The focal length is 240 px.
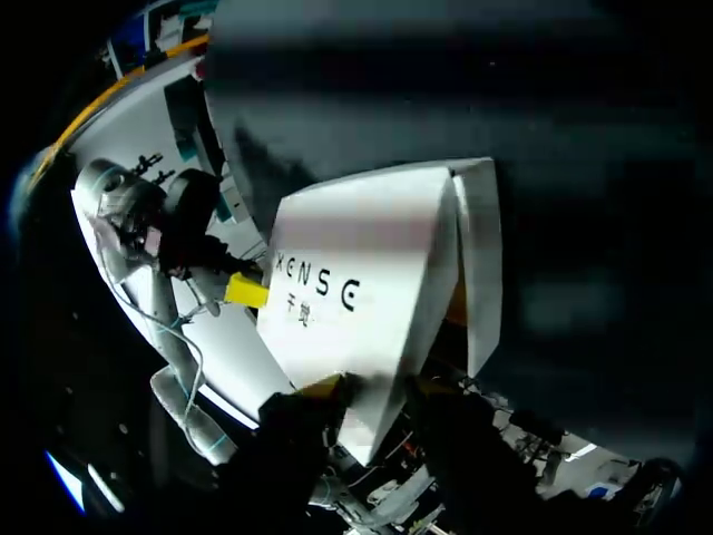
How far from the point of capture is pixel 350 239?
12.9 centimetres

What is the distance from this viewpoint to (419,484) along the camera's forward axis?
663 mm

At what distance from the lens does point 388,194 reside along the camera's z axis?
0.109 meters

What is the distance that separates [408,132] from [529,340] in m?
0.166

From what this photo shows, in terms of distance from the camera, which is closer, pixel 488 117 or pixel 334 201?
pixel 488 117

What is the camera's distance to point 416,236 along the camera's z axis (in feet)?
0.323

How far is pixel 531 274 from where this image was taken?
0.378 feet

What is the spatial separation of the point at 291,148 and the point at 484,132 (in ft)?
0.751

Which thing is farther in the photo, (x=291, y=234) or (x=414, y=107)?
(x=291, y=234)

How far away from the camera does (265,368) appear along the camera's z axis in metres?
3.262

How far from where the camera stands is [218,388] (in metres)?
2.695

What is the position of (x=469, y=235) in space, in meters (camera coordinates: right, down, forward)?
(0.042, -0.022, 0.094)

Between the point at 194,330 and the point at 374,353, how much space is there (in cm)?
335.0

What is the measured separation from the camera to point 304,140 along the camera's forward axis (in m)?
0.205

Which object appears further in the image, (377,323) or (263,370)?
(263,370)

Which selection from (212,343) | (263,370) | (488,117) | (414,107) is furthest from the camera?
(263,370)

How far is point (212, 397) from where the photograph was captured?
2.540 metres

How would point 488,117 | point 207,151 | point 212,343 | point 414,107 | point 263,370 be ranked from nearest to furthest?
point 488,117, point 414,107, point 207,151, point 212,343, point 263,370

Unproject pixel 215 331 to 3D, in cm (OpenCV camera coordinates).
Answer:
(-215.6, 62.5, 263.9)

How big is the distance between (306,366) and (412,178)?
14.1cm

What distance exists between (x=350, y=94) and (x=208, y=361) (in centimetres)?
356.5

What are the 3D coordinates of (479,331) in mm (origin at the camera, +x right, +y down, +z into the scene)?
(63, 27, 126)

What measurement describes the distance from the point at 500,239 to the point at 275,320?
18.9cm
